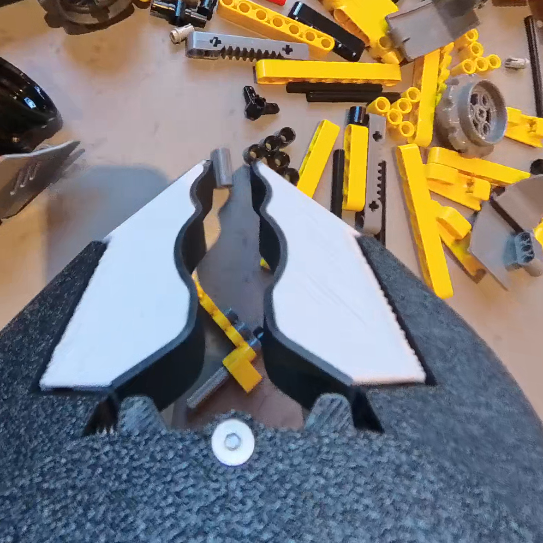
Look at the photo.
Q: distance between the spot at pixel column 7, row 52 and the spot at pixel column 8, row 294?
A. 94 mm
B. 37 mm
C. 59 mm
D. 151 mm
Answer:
A.
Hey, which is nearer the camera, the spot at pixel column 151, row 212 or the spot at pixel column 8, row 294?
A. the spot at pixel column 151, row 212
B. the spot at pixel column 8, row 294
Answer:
A.
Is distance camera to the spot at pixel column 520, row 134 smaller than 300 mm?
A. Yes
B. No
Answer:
A.
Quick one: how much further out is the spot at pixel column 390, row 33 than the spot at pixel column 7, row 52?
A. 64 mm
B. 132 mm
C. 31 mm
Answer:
C.
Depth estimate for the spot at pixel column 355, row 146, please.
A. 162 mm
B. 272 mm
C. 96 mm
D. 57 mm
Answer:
A.
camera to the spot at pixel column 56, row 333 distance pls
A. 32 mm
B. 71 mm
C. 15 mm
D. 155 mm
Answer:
B.
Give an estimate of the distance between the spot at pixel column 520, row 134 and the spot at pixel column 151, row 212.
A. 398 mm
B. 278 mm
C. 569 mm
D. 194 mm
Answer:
D.
